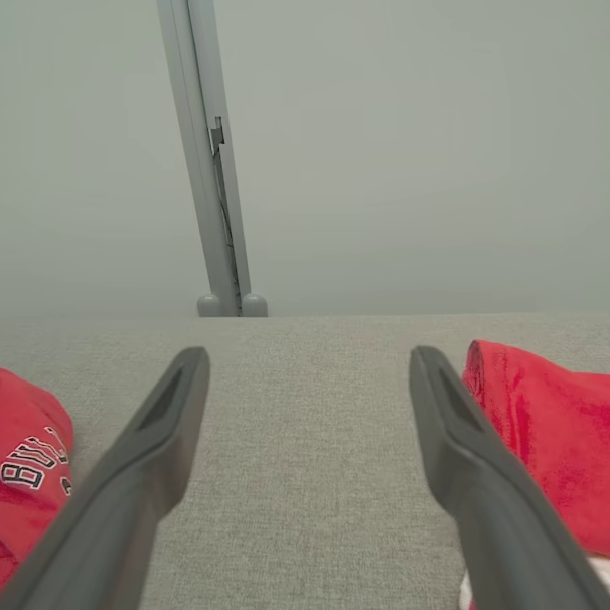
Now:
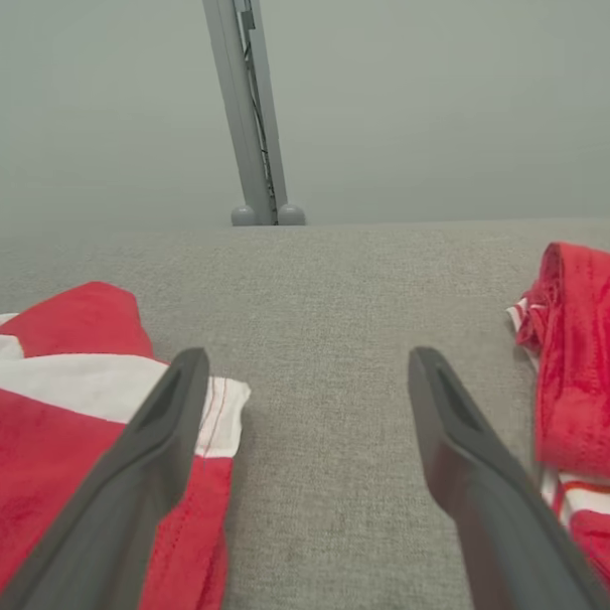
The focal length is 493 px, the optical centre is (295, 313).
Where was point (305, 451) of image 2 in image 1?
[270, 524]
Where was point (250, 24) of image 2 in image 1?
[220, 139]
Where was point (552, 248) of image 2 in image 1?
[474, 344]
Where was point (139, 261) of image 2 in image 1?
[115, 350]
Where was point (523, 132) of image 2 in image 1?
[460, 234]
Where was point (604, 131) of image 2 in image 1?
[529, 234]
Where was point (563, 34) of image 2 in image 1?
[488, 155]
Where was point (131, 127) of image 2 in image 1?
[105, 221]
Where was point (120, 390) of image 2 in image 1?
hidden
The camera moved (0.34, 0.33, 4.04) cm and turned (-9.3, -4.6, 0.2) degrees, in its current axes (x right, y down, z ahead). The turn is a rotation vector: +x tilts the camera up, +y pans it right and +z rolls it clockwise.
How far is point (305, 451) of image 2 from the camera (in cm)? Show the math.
In image 1: (270, 524)
Lens distortion: small
Without the rotation = (270, 524) rotated by (9.3, 4.6, -0.2) degrees = (311, 435)
Disparity in y = 435 - 451 = -16 px
Pixels from centre = 435 - 313 = 122 px
Depth = (focal length · move down - pixels from centre · move ahead) / disparity = (493 · 0.33 - 122 · 4.04) / (-16) = (162.69 - 492.88) / (-16) = -330.19 / (-16) = 20.6 cm
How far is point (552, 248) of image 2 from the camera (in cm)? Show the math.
In image 1: (474, 344)
Lens distortion: small
Without the rotation = (474, 344) rotated by (9.3, 4.6, -0.2) degrees = (521, 263)
Disparity in x = 521 - 552 = -31 px
Pixels from centre = 521 - 295 = 226 px
Depth = (focal length · move right - pixels from centre · move ahead) / disparity = (493 · 0.34 - 226 · 4.04) / (-31) = (167.62 - 913.04) / (-31) = -745.42 / (-31) = 24.0 cm
